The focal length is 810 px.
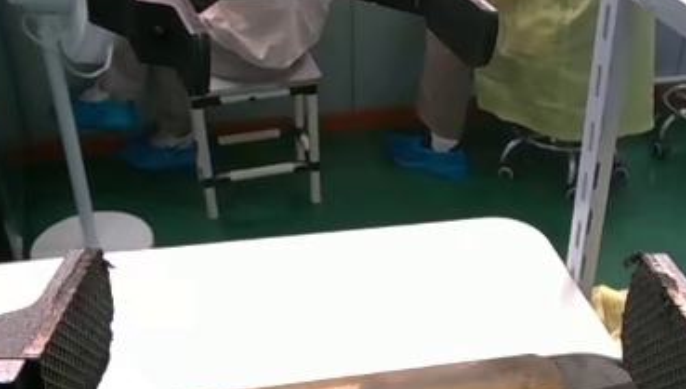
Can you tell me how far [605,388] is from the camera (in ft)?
1.98

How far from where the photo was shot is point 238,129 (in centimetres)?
250.7

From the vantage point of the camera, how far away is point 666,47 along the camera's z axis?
2830 millimetres

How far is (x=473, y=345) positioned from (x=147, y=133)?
202.2 centimetres

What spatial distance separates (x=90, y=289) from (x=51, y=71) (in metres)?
1.92

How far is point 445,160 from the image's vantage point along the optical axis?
252.3 centimetres

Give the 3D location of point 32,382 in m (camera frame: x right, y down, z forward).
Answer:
(-0.044, 0.027, 0.112)

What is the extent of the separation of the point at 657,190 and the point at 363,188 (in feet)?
2.89

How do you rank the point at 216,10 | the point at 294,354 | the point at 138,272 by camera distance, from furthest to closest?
the point at 216,10 > the point at 138,272 > the point at 294,354

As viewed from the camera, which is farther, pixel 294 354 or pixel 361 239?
pixel 361 239

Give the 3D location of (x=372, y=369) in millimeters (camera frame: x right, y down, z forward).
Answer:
(23, 138, 637)

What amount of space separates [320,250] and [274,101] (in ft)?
5.78

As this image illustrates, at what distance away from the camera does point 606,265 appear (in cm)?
213.3

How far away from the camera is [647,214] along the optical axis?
2.33 meters

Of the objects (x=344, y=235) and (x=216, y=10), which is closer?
(x=344, y=235)

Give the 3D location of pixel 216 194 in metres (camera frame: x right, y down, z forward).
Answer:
(-0.380, 0.002, 2.429)

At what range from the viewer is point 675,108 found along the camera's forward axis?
2.70 meters

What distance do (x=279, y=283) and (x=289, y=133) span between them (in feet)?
5.87

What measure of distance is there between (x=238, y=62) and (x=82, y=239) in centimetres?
63.3

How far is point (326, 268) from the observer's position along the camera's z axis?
754 mm

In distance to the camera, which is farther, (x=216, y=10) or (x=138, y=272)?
(x=216, y=10)

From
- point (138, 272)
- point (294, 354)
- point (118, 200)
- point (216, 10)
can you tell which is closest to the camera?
point (294, 354)

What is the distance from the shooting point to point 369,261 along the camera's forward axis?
766 millimetres
